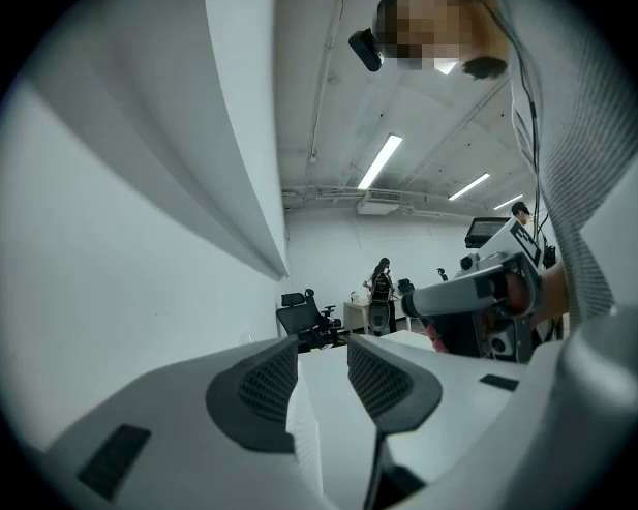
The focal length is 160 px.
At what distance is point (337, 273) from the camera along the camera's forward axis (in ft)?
11.335

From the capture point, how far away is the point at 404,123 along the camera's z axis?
174.3 centimetres

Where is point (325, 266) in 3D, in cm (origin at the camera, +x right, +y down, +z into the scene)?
(14.0, 25.7, 349.5)

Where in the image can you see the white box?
(333, 406)

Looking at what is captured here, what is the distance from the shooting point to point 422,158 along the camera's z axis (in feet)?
7.802

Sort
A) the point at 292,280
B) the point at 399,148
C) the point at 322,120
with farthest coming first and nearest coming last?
1. the point at 292,280
2. the point at 399,148
3. the point at 322,120

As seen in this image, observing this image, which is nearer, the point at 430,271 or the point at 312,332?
the point at 312,332

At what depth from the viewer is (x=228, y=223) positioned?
0.617 metres

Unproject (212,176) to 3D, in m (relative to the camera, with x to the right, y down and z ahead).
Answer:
(-0.305, -0.225, 0.370)

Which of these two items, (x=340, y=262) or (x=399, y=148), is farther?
(x=340, y=262)

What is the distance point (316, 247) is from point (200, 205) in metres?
3.223

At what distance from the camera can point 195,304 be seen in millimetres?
354

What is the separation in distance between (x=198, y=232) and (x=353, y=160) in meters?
2.864

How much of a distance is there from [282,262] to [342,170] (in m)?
2.191

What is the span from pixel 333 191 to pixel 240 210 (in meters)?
3.019

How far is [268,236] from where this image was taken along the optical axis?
0.904 metres

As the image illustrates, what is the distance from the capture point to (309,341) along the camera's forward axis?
1724mm

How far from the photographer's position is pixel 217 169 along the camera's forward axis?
1.145 feet
